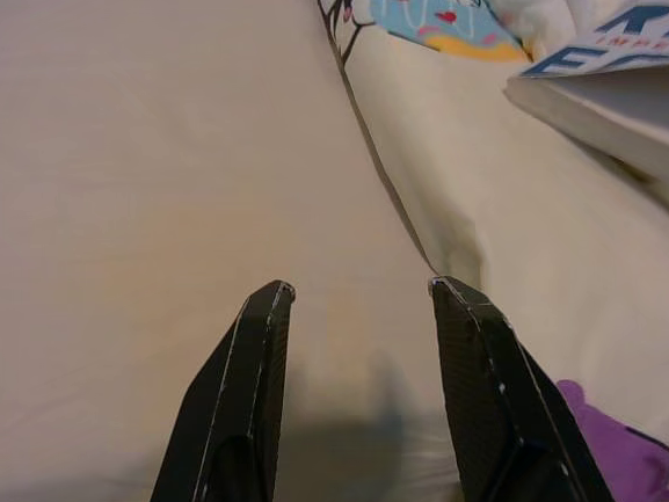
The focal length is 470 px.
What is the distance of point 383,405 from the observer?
0.215m

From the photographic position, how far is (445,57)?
0.925ft

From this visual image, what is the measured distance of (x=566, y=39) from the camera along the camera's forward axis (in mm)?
291

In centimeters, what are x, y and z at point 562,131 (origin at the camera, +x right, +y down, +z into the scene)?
(12.4, -6.5, 25.9)

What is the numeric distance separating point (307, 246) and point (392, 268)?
4.7 centimetres

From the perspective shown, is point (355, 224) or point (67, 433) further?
point (355, 224)

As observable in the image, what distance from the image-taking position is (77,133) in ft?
1.003

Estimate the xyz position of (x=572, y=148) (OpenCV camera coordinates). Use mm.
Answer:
(124, -53, 250)

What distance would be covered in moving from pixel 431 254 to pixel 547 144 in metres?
0.085

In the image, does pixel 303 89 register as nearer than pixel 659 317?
No

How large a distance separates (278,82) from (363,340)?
19.9cm

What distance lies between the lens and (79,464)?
0.206 meters

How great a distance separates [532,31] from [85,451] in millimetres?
347

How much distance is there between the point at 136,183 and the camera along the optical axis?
0.281m

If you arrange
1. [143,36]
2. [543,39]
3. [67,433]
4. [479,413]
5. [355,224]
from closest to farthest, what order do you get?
[479,413]
[67,433]
[355,224]
[543,39]
[143,36]

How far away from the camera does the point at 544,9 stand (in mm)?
309

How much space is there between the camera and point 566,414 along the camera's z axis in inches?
2.79

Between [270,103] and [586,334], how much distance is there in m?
0.234

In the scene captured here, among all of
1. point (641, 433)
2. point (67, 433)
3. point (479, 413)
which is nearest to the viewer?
point (479, 413)

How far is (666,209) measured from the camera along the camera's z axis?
0.232 meters

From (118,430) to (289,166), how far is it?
0.547 ft

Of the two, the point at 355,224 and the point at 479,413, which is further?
the point at 355,224

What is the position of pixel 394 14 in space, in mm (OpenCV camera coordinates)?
(38, -150, 301)
